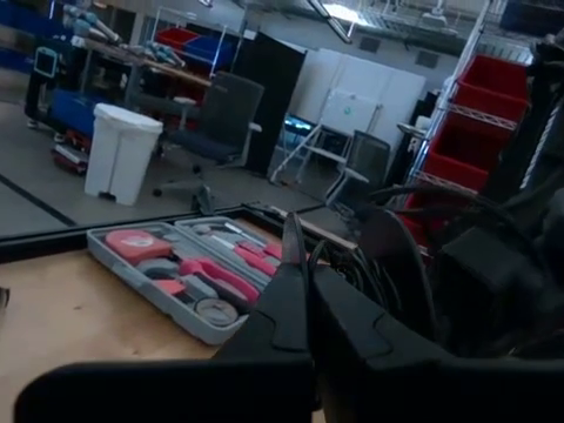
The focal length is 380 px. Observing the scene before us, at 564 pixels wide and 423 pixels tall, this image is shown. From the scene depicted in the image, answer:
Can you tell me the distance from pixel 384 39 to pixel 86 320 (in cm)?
493.6

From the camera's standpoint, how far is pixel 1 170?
2461 mm

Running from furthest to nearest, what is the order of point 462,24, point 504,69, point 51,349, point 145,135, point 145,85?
point 462,24
point 145,85
point 145,135
point 504,69
point 51,349

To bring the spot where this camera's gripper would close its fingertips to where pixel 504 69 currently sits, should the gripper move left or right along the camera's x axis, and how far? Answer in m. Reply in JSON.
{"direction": "right", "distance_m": 0.960}

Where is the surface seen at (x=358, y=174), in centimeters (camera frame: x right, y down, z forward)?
(66.8, -32.2, 333.2)

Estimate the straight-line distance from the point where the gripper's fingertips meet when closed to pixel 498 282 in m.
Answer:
0.176

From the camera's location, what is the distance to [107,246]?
395 millimetres

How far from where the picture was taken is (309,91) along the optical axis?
4.676 m

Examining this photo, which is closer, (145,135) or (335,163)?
(145,135)

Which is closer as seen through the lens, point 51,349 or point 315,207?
point 51,349

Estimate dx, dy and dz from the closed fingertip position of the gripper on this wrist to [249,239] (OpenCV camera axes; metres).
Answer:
(-0.057, 0.022, 0.462)

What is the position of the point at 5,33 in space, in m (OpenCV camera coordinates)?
(-3.155, -2.030, 4.245)

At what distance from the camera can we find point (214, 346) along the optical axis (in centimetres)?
33.7

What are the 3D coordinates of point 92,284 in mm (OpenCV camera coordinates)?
(-182, 70, 359)

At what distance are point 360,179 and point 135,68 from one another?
2.212 m

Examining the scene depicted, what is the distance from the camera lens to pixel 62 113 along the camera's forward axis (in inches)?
118.94

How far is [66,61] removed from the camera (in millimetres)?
3325

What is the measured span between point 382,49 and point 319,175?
1675 millimetres

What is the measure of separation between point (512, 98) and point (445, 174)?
40.3 cm

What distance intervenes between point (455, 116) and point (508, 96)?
0.225 meters

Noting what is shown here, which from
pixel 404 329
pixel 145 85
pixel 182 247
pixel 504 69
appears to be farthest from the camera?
pixel 145 85

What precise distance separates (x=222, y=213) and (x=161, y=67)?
3.192 metres

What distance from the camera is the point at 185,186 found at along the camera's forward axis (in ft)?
11.180

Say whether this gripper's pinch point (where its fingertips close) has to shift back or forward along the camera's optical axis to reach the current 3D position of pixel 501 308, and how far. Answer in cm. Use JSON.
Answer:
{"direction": "forward", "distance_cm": 13.1}

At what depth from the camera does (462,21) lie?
4033 millimetres

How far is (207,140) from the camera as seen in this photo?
317.0 cm

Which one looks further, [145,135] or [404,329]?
[145,135]
